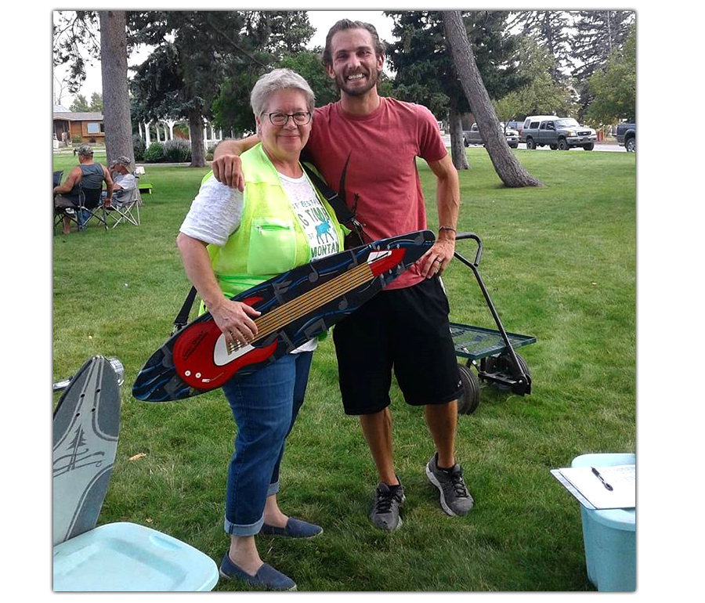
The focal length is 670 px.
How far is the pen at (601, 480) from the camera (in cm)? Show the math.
Edge pixels: (591, 467), (612, 491)
Real span across the view ≈ 9.3 cm
Span in pixels = √((612 − 591)² + (491 − 467)²) = 32 px
Depth = focal length × real span ÷ span in pixels = 670 × 9.3 ÷ 32 = 194.7 cm
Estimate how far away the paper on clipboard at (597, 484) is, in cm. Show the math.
Edge pixels: (550, 472), (635, 467)
Real span across the view ≈ 24.6 cm
Span in pixels = √((635 − 550)² + (472 − 467)²) = 85 px
Depth = focal length × real span ÷ span in pixels = 670 × 24.6 ÷ 85 = 193.9 cm
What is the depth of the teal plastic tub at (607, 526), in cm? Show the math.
Edge pixels: (603, 453), (604, 591)
Real span across the view ≈ 39.6 cm
Span in pixels = √((604 − 603)² + (591 − 453)²) = 138 px
Depth = focal length × real span ÷ span in pixels = 670 × 39.6 ÷ 138 = 192.3 cm
